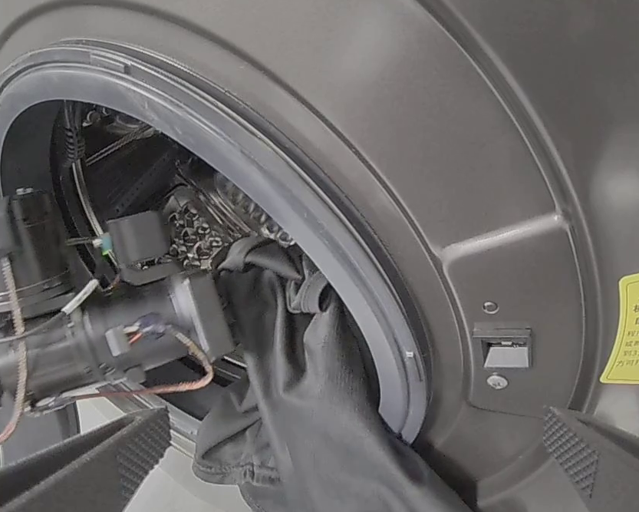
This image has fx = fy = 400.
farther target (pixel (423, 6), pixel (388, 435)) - pixel (388, 435)
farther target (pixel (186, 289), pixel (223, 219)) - pixel (223, 219)
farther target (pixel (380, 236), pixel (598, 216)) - pixel (380, 236)
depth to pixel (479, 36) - 3.0 in
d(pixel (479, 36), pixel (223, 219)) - 21.6 in
